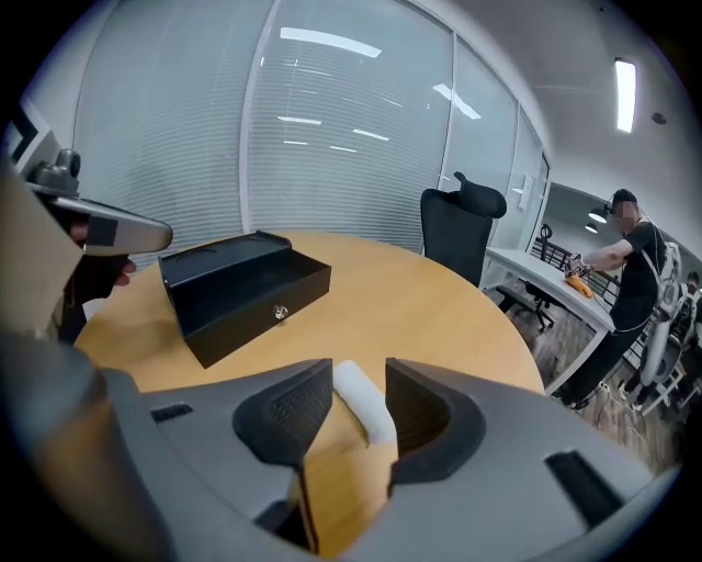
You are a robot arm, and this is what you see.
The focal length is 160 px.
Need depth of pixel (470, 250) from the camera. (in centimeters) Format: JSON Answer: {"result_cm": 74.4}
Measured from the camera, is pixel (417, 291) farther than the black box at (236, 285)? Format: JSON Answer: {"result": true}
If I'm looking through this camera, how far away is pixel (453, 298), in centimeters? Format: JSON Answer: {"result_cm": 36.2}
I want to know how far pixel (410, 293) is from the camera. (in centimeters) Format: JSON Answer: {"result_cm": 35.6}
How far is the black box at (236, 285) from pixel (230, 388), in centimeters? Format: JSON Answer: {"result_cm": 25.0}
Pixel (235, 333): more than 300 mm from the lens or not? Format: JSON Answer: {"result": false}
